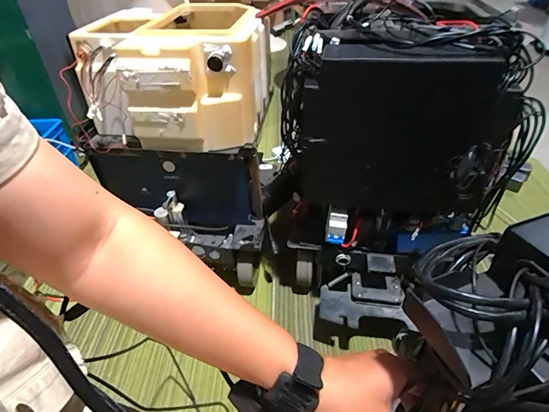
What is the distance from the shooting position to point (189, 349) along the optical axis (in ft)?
0.91

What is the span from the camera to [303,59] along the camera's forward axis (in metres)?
0.60

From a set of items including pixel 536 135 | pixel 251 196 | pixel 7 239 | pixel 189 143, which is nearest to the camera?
pixel 7 239

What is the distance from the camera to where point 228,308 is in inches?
11.07

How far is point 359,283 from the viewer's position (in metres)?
0.81

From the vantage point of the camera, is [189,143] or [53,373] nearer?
[53,373]

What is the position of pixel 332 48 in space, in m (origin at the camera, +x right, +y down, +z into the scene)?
(0.095, -0.256, 0.590)

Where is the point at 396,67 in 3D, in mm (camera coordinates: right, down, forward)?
(184, -209, 549)

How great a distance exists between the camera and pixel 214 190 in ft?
2.78

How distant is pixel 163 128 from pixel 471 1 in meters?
0.69

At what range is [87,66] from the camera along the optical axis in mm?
729

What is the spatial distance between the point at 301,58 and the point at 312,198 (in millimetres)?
280

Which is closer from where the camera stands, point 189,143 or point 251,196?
point 189,143

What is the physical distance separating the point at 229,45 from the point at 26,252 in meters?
0.55

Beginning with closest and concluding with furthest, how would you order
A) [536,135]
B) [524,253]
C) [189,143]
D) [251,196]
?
1. [524,253]
2. [536,135]
3. [189,143]
4. [251,196]

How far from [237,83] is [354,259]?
17.59 inches

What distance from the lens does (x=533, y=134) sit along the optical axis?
586 mm

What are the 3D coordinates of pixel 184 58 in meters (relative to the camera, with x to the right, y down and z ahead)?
(-0.159, -0.260, 0.636)

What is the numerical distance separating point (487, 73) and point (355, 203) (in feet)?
1.00

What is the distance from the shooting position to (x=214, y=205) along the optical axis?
2.828 ft

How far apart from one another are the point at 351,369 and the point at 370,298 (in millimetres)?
522

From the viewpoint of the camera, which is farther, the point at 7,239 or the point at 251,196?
the point at 251,196

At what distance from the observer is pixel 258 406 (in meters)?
0.30
